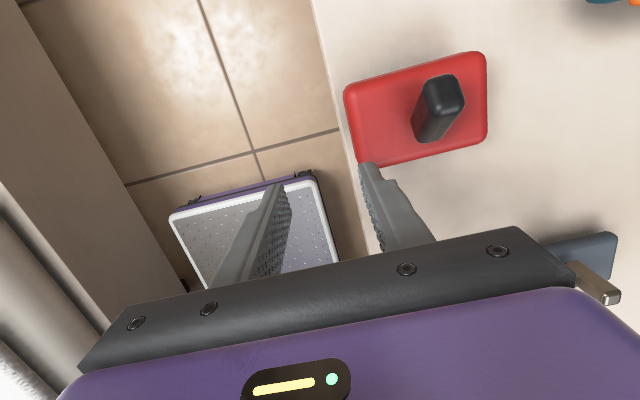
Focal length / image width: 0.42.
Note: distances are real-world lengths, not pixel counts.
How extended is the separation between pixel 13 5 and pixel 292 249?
97.1 centimetres

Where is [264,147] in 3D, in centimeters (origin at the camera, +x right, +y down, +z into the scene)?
(-20.3, -19.2, 103.3)

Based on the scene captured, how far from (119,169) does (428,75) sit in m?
1.209

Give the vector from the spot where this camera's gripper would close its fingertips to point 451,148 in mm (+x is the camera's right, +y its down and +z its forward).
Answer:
(87, -29, 7)

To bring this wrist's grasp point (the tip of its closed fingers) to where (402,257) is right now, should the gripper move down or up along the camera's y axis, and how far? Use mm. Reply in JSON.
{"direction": "down", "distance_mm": 21}

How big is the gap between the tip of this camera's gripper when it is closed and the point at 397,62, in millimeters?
113

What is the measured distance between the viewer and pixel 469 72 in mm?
172

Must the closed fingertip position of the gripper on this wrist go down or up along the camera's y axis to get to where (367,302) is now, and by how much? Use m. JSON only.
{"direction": "down", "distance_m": 0.029}

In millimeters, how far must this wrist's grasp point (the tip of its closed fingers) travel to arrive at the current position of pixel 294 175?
818

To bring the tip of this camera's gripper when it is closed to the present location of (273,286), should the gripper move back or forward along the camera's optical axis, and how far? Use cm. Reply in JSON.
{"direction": "back", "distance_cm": 11.2}

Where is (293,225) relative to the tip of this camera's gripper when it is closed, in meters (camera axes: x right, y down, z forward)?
(-0.092, 0.092, 0.766)

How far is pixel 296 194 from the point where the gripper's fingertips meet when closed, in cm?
72.3

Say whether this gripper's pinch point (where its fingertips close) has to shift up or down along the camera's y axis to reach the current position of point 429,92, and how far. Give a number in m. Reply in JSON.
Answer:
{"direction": "up", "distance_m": 0.046}

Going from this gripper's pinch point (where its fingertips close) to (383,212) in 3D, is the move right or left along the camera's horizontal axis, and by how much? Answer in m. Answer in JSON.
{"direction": "right", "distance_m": 0.024}

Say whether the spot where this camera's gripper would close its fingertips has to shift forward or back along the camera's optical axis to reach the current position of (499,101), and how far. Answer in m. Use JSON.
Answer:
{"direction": "forward", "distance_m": 0.036}

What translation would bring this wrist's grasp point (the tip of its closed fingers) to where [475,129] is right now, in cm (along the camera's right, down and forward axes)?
(10.0, -4.0, 0.0)

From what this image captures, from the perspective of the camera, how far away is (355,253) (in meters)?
1.229

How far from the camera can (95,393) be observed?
0.057 m

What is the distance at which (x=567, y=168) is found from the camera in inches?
9.65

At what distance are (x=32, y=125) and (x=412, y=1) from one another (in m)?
0.886
